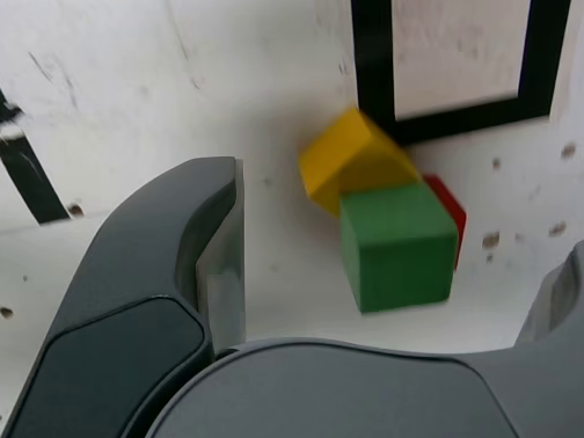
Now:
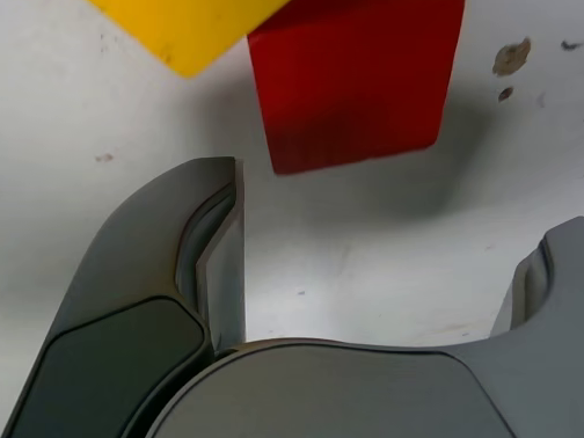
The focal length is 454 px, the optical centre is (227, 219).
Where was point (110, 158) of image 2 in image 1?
[285, 270]
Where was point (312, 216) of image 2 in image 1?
[384, 324]
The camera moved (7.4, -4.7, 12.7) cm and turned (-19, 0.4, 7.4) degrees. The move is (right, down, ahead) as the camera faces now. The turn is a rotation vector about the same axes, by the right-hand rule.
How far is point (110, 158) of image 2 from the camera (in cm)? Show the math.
Match in image 1: (285, 270)
Lens distortion: small
Corrected for the turn = (285, 270) rotated by (19, -0.4, -7.4) degrees = (279, 110)
Parallax in x = 279 - 110 = 169 px
Pixels from centre = 279 - 227 = 52 px
Depth = (focal length * move right - pixels from centre * move ahead) / parallax = (454 * 7.4 - 52 * 12.7) / 169 = (3359.6 - 660.4) / 169 = 2699.2 / 169 = 16.0 cm
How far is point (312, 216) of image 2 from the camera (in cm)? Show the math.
Match in image 1: (384, 324)
Lens distortion: small
Corrected for the turn = (384, 324) rotated by (19, -0.4, -7.4) degrees = (381, 151)
Parallax in x = 381 - 312 = 69 px
Pixels from centre = 381 - 227 = 154 px
Depth = (focal length * move right - pixels from centre * move ahead) / parallax = (454 * 7.4 - 154 * 12.7) / 69 = (3359.6 - 1955.8) / 69 = 1403.8 / 69 = 20.3 cm
